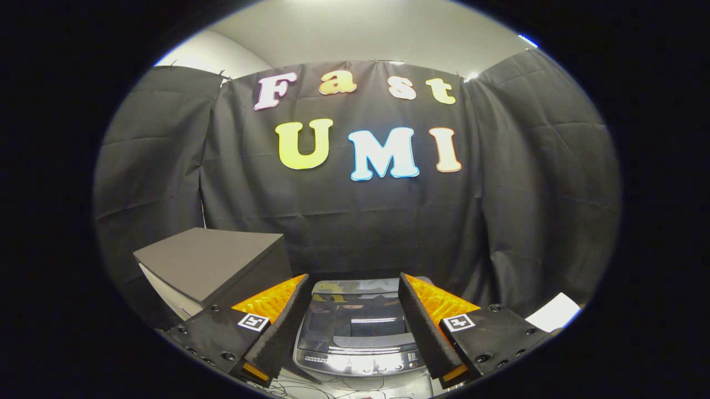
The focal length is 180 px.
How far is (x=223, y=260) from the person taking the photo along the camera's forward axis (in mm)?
256

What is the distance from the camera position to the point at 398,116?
2.854 ft

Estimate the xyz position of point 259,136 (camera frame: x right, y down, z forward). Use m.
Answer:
(-0.567, -0.459, 0.843)

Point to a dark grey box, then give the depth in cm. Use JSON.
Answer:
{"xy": [213, 263], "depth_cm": 24.0}

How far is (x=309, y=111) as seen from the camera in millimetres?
877

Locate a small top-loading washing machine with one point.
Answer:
(357, 332)

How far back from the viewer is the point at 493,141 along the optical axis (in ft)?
2.407

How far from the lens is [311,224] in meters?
0.930

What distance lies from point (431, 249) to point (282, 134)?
1110 mm

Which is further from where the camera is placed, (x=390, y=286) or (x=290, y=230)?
(x=290, y=230)

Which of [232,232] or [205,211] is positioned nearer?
[232,232]

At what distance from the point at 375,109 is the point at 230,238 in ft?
3.163

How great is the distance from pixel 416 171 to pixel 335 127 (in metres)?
0.510

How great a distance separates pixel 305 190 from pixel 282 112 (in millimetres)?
564

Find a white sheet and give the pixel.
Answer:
(554, 312)

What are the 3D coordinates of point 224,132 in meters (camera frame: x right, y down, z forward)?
(-0.789, -0.502, 0.758)

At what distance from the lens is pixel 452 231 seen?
0.924 meters

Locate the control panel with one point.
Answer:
(361, 363)

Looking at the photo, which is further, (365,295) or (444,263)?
(444,263)

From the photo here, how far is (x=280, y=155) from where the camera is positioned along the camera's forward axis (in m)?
0.882

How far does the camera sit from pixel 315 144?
893 millimetres
